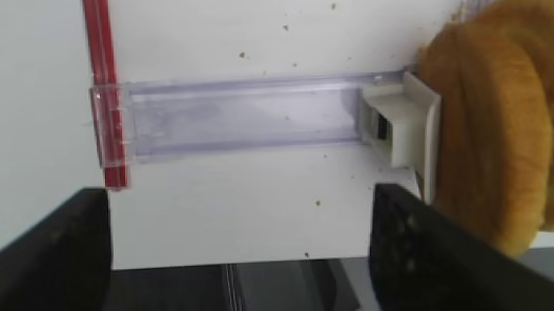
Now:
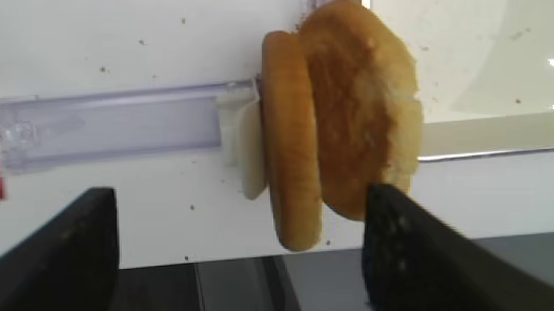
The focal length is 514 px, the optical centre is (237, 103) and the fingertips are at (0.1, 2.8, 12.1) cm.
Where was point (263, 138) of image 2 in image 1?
[442, 139]
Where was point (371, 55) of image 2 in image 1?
out of view
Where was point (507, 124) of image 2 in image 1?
out of view
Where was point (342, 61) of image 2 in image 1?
[545, 60]
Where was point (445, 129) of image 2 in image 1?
out of view
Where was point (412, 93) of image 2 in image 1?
out of view
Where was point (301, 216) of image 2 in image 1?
[523, 231]
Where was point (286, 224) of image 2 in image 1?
[501, 237]
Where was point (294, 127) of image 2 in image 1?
[530, 134]
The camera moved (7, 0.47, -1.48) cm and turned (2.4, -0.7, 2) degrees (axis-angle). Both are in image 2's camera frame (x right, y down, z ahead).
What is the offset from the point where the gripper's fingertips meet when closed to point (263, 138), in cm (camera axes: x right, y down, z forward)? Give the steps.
Same point in image 1: (442, 139)
Lens distortion: small
Without the rotation = (442, 139) rotated by (-2.4, 0.7, -2) degrees = (452, 154)
Disparity in x = 452 - 263 = 189 px
Pixels from centre = 452 - 237 = 215 px
Depth = (focal length * move right - pixels from centre * move ahead) / disparity = (514 * 7 - 215 * (-1.48)) / 189 = (3598 - (-318.2)) / 189 = 3916.2 / 189 = 20.7 cm
Right of the camera = (x - centre x) * depth / focal length = (263 - 237) * 20.7 / 514 = 1.0 cm
Down from the camera = (y - centre y) * depth / focal length = (138 - 103) * 20.7 / 514 = 1.4 cm
From the fingertips = (right, down, depth) - fingertips = (1.0, 1.4, 20.7) - (0.1, 2.8, 12.1) = (0.9, -1.4, 8.6) cm
Between the fingers? no
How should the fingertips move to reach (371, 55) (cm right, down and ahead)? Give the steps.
Same point in image 1: out of view, so can't triangulate
Estimated depth ≈ 17.7 cm
Right of the camera = (x - centre x) * depth / focal length = (371 - 237) * 17.7 / 514 = 4.6 cm
Down from the camera = (y - centre y) * depth / focal length = (55 - 103) * 17.7 / 514 = -1.7 cm
From the fingertips = (right, down, depth) - fingertips = (4.6, -1.7, 17.7) - (0.1, 2.8, 12.1) = (4.5, -4.5, 5.6) cm
Between the fingers? no
